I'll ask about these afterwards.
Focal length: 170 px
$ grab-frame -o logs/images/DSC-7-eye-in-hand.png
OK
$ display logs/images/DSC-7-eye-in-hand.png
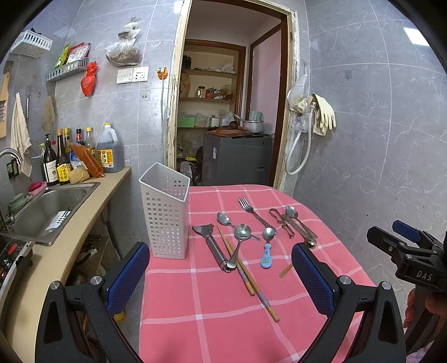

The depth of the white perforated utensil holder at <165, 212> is 27.7 cm.
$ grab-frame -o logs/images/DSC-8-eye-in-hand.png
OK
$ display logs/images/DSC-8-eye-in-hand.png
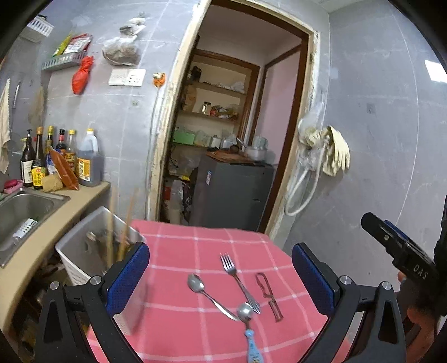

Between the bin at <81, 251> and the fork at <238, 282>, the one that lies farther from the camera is the fork.
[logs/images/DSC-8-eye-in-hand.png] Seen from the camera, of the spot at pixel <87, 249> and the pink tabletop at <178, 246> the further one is the pink tabletop at <178, 246>.
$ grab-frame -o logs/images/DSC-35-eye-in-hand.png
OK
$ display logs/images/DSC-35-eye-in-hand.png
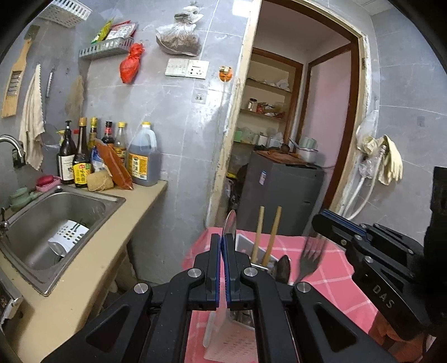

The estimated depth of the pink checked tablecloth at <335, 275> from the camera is 34.9 cm.
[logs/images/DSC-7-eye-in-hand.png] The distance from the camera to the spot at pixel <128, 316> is 70.2 cm.
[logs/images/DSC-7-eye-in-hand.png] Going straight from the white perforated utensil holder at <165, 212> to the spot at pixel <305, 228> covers 36.0 cm.
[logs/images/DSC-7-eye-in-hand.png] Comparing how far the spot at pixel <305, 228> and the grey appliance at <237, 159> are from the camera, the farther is the grey appliance at <237, 159>.
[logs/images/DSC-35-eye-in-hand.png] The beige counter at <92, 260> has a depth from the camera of 26.3 cm.
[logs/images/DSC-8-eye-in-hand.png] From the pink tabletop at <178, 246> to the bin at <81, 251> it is 27.9 cm.
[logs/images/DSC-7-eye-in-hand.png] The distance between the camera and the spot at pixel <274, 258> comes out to 33.4 cm.
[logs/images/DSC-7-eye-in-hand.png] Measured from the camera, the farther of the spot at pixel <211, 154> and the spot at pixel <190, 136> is the spot at pixel <190, 136>.
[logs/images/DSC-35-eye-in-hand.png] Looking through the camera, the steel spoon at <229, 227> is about 13.1 cm away.
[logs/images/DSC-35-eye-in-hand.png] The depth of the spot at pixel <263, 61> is 158.2 cm.
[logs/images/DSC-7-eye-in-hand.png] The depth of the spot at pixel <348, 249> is 67.8 cm.
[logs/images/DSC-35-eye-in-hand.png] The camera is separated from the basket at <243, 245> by 19.8 cm.
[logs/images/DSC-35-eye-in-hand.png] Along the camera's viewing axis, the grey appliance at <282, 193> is 119.2 cm out.
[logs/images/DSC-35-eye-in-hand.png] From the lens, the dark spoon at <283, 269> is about 18.4 cm away.
